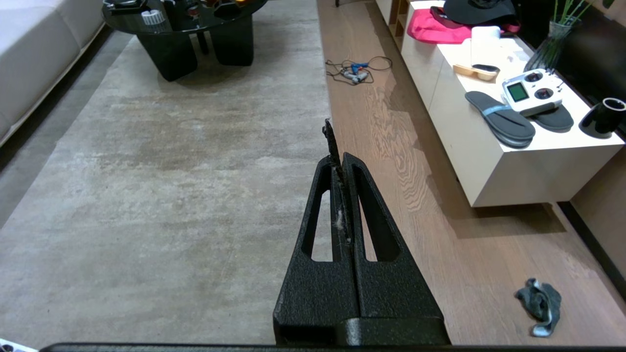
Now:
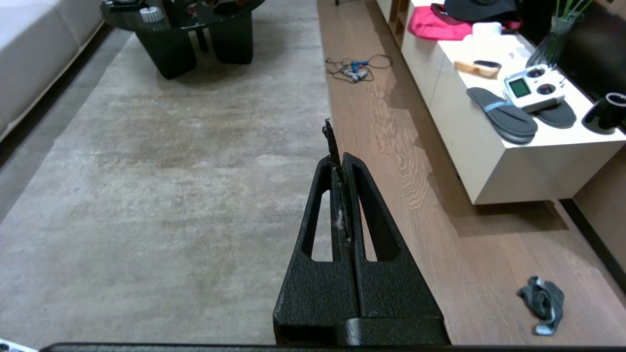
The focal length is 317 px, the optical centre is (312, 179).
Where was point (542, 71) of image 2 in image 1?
[540, 75]
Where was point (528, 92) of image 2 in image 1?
[526, 96]
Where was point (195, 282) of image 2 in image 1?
[197, 284]
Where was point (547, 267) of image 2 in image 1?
[545, 269]
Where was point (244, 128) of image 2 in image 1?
[245, 130]
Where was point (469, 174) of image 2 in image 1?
[467, 177]
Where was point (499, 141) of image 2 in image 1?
[497, 144]
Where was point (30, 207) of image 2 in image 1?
[32, 208]
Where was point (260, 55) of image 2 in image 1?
[261, 57]
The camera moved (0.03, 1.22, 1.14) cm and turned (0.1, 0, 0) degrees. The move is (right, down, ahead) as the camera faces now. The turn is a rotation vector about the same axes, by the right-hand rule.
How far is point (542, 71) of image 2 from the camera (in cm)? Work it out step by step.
Match in image 1: (540, 75)
Lens distortion: small
With the camera's turn undone = (540, 75) rotated by (-0.1, 0, 0) degrees = (540, 76)
Parallax in y = 76 - 71 = 5 px, too small to triangulate
Estimated depth ≈ 103.5 cm
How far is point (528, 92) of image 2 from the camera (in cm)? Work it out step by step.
Match in image 1: (526, 96)
Lens distortion: small
With the camera's turn undone = (526, 96) rotated by (-0.1, 0, 0) degrees = (526, 97)
Parallax in y = 97 - 92 = 5 px, too small to triangulate
Estimated depth ≈ 101.4 cm
